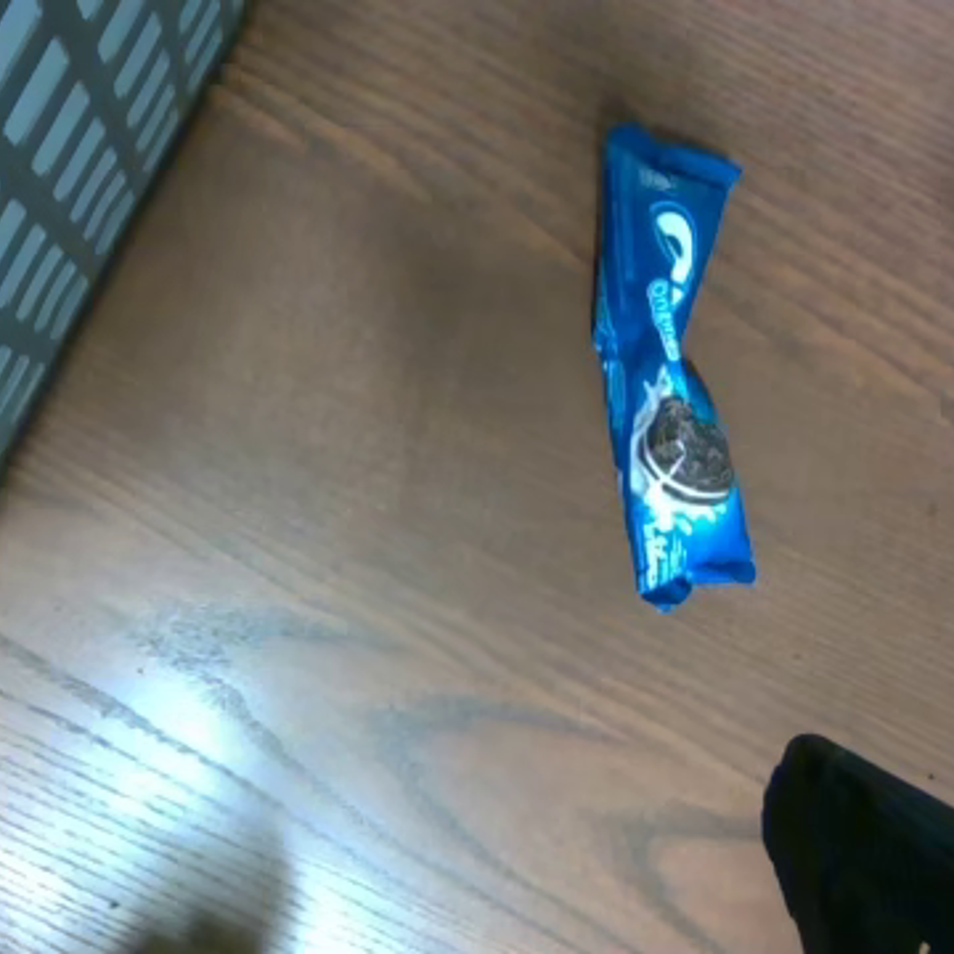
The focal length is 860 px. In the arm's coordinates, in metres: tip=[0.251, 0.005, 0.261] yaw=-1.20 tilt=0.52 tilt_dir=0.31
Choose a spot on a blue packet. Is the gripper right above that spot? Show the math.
Blue packet: at (669, 181)
Spot straight below the gripper: (327, 600)
Error right in the image: about 0.137 m
Error up in the image: about 0.173 m
Image right, in the arm's axes = (cos(yaw), sin(yaw)) = (cos(-1.20), sin(-1.20)) = (0.362, -0.932)
Image up, in the arm's axes = (-sin(yaw), cos(yaw)) = (0.932, 0.362)
Move = error right * image right + error up * image up = 0.137 * (0.362, -0.932) + 0.173 * (0.932, 0.362) = (0.211, -0.065) m
New position = tip + move = (0.251, 0.005) + (0.211, -0.065) = (0.462, -0.060) m
Length of the move = sqrt(0.211^2 + (-0.065)^2) = 0.221 m
Lined up (within 0.02 m)? 0.221 >= 0.02, so no
